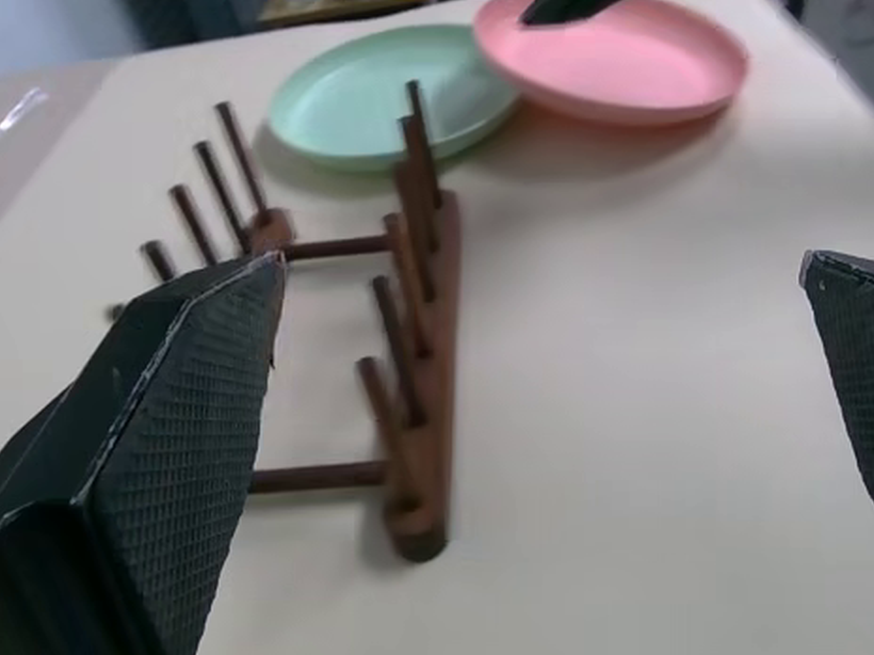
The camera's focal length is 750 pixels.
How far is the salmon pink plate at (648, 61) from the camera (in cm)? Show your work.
Actual size ≈ 18.2 cm
Edges: (478, 43), (744, 72)
Size in the image = √((744 − 478)² + (72 − 43)²) = 268 px
Distance from the camera = focal length × actual size / size in the image = 750 × 18.2 / 268 = 50.9 cm
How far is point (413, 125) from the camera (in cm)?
35.0
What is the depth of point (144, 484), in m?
0.065
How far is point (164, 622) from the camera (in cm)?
6.6
